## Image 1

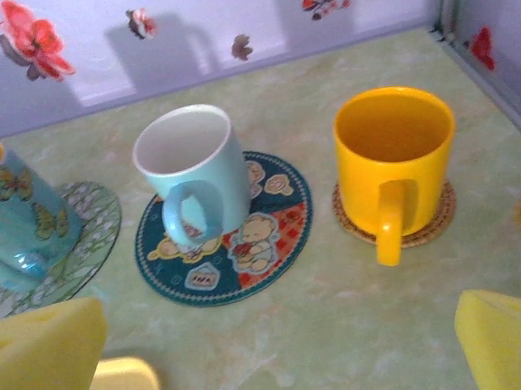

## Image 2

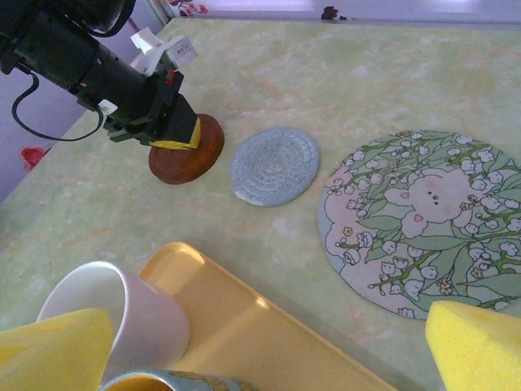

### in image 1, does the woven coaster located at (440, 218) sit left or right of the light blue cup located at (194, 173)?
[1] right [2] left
[1]

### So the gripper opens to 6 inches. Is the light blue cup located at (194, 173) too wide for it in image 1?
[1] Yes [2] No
[2]

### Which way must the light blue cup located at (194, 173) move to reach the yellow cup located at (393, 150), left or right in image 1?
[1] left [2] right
[2]

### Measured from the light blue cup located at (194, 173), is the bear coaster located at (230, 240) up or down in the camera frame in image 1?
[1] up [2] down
[2]

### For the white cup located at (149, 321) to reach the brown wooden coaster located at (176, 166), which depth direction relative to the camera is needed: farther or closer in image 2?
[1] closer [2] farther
[2]

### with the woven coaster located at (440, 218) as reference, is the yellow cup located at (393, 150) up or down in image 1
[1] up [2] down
[1]

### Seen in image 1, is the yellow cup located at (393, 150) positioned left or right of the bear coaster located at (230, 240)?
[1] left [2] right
[2]

